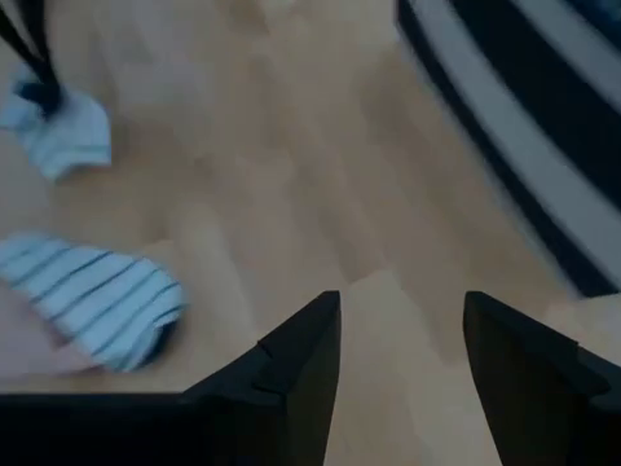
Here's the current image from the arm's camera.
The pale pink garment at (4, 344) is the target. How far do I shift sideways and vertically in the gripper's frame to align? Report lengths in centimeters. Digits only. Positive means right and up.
(-30, -14)
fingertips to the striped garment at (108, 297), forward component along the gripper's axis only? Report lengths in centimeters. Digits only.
20
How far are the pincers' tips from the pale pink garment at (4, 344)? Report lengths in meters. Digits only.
0.38
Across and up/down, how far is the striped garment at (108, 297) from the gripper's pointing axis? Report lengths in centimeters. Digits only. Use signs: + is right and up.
(-21, -11)
